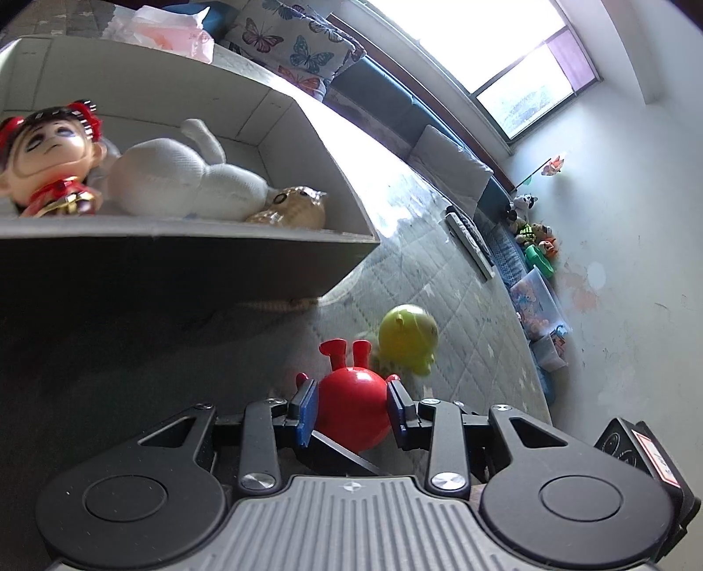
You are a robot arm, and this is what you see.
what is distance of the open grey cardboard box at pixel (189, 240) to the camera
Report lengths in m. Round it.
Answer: about 0.11 meters
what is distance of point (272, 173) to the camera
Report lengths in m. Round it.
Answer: about 0.28 meters
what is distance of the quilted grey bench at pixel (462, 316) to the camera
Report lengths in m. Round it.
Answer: about 0.42 meters
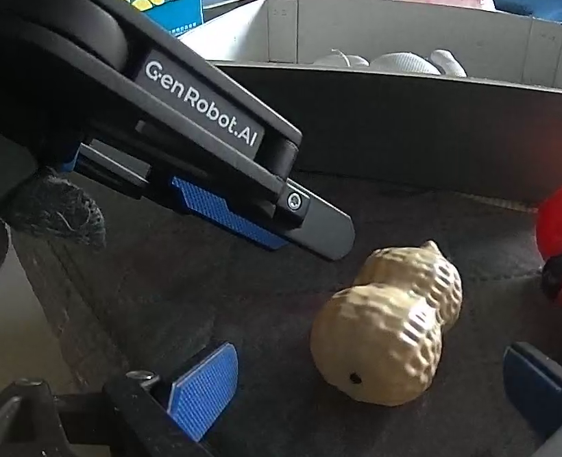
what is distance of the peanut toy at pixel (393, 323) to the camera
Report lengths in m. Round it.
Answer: about 0.16 meters
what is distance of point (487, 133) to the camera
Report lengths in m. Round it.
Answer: about 0.25 meters
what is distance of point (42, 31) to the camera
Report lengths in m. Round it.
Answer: about 0.09 meters
